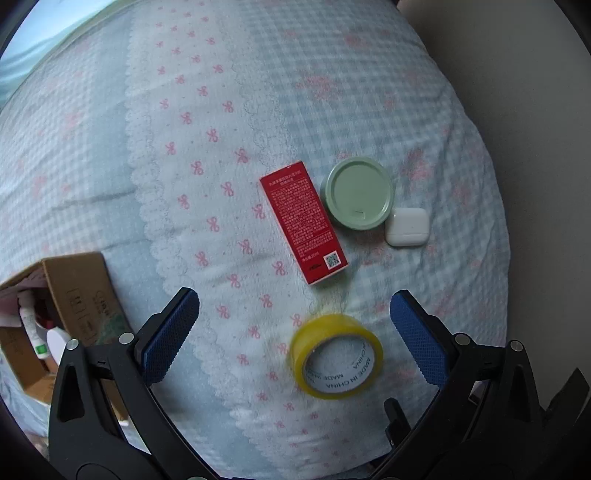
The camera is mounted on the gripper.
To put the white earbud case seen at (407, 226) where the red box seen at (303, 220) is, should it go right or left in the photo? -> left
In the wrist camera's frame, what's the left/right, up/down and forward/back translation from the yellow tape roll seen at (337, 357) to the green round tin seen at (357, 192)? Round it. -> 1 centimetre right, 19 centimetres up, 3 centimetres back
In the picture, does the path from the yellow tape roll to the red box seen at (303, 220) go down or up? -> up
